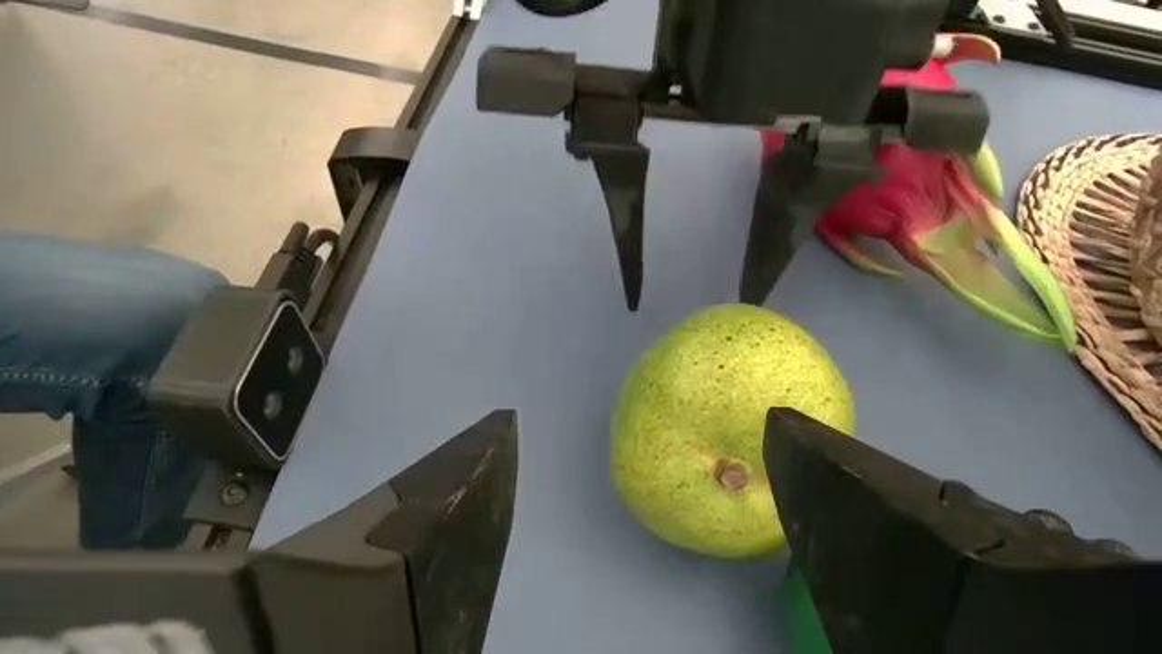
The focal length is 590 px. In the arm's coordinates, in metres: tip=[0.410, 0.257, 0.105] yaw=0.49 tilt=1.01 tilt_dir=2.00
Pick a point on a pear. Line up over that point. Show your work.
Pear: at (739, 362)
Where the gripper would land: (578, 582)
Error right in the picture ≈ 0.038 m
Error up in the picture ≈ 0.044 m
Picture right, in the arm's axes = (cos(yaw), sin(yaw)) = (cos(0.49), sin(0.49)) = (0.882, 0.471)
Picture up, in the arm's axes = (-sin(yaw), cos(yaw)) = (-0.471, 0.882)
Move = error right × picture right + error up × picture up = 0.038 × (0.882, 0.471) + 0.044 × (-0.471, 0.882) = (0.013, 0.057) m
Target = tip + move = (0.410, 0.257) + (0.013, 0.057) = (0.423, 0.314) m
Length of the move = √(0.013² + 0.057²) = 0.058 m
Already lined up (within 0.02 m)? 0.058 ≥ 0.02, so no
